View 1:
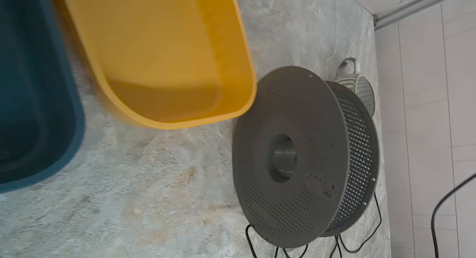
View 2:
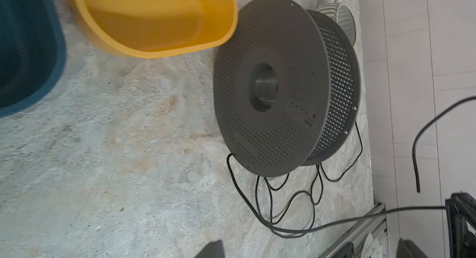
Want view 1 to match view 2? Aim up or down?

down

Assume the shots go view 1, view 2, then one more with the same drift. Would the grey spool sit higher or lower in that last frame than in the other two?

higher

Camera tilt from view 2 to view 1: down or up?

up

